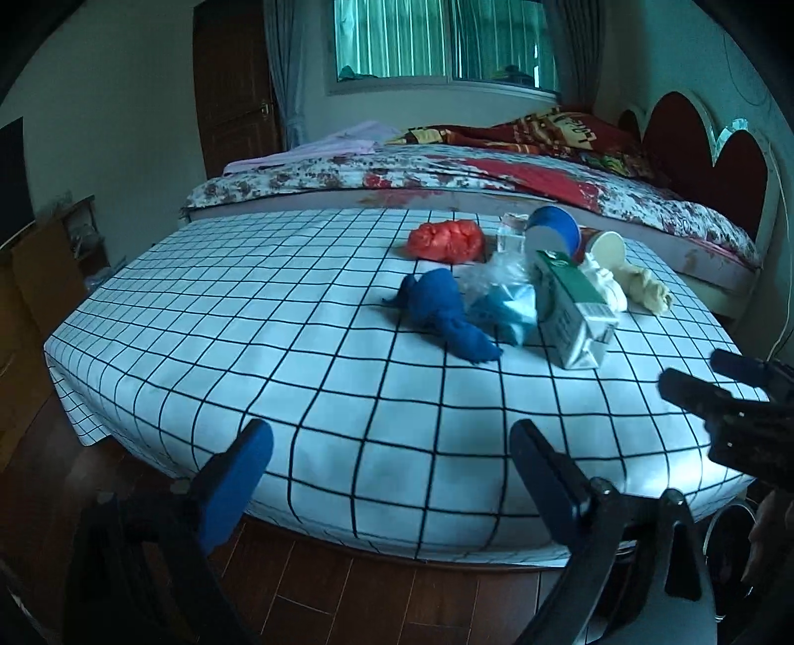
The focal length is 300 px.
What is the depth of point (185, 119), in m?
1.655
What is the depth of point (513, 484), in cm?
15.6
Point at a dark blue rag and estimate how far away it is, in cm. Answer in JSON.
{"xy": [447, 315], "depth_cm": 23.8}
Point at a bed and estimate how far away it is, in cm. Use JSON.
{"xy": [447, 174], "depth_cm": 57.7}
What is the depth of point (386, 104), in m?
1.561
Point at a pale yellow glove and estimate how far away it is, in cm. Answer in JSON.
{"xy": [645, 288], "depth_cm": 26.3}
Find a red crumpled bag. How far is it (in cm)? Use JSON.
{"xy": [445, 241], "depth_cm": 35.7}
